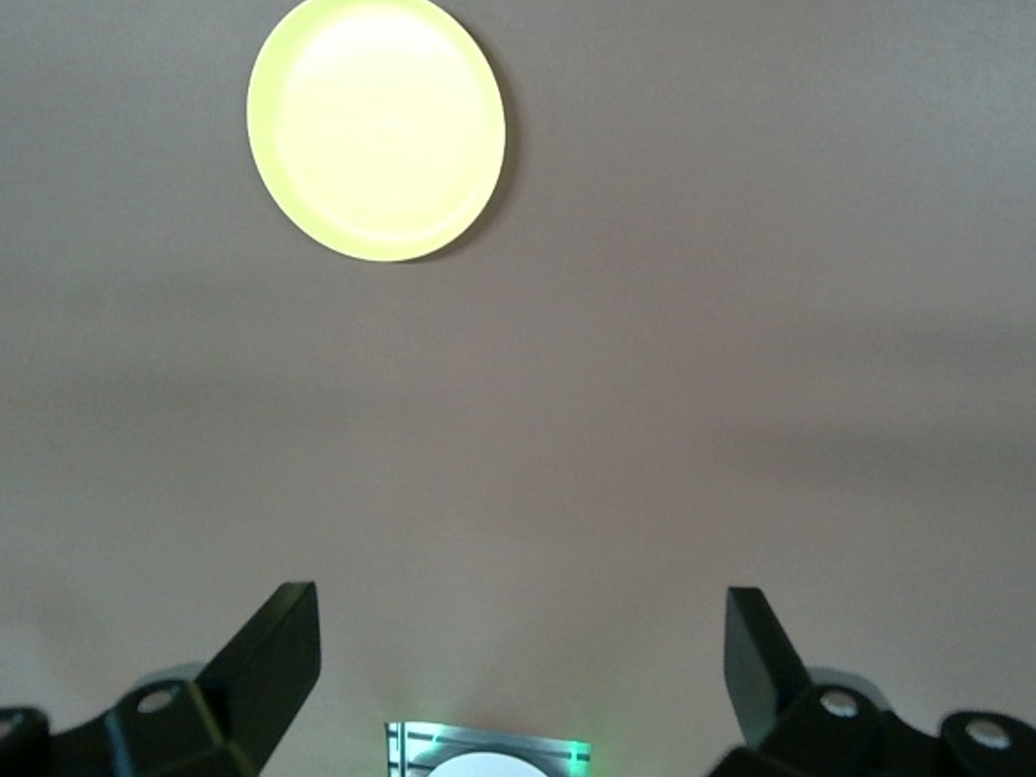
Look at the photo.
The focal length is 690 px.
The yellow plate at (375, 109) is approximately 18.5 cm in width.
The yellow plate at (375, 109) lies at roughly 49.0 cm from the camera.
